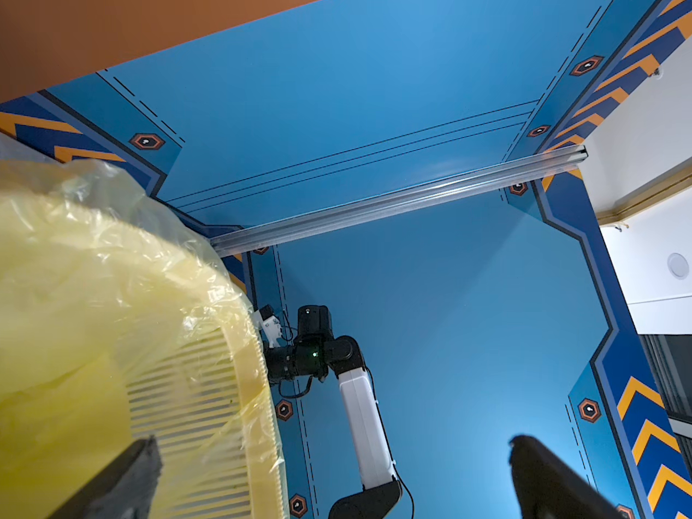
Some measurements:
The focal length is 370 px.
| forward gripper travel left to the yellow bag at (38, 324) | 6.6 centimetres |
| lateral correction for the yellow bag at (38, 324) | Left 13.0 centimetres |
